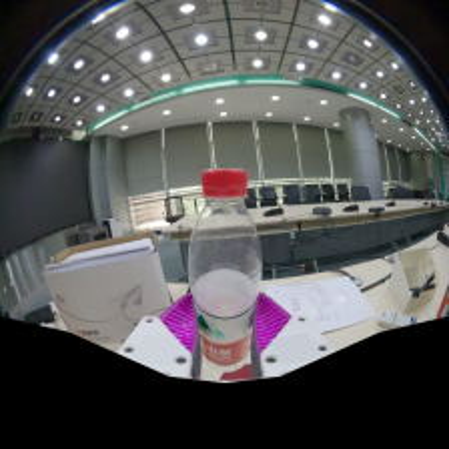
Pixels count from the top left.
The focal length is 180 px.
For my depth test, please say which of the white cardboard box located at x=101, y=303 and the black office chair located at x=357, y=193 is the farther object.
the black office chair

